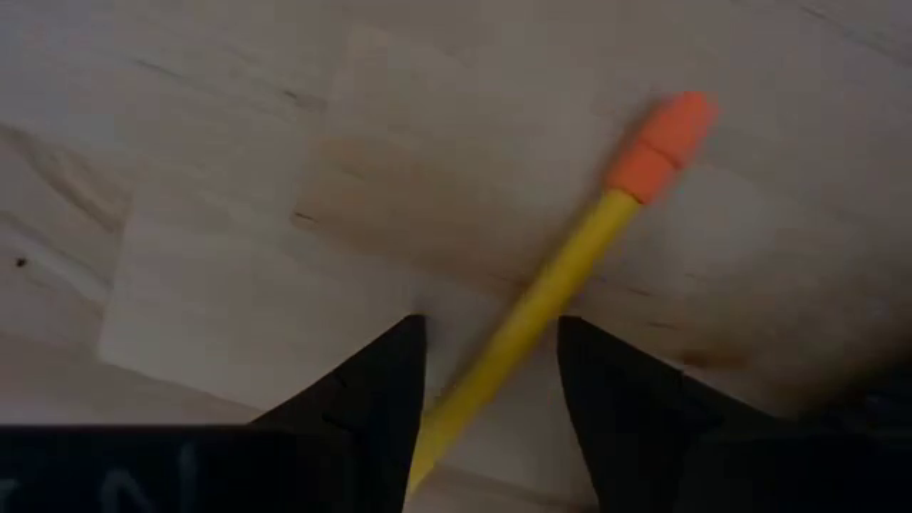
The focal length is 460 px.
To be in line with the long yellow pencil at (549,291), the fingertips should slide 0.4 in right.
